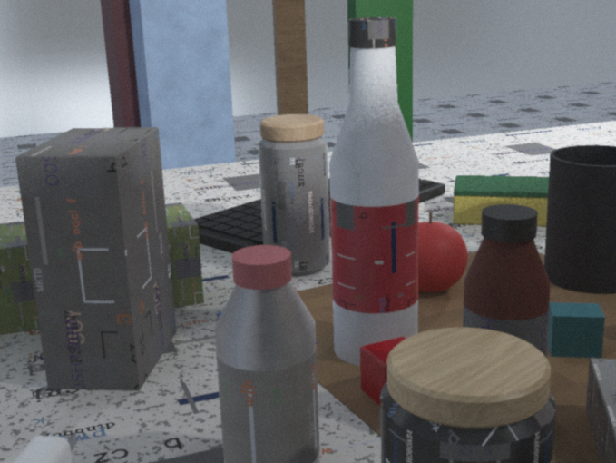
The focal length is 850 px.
the bottle near x=268, y=380 depth (inches): 17
sensor-to-block near x=575, y=330 distance (inches): 23
larger camera distance the point at x=45, y=459 or the point at x=472, y=168: point at x=472, y=168
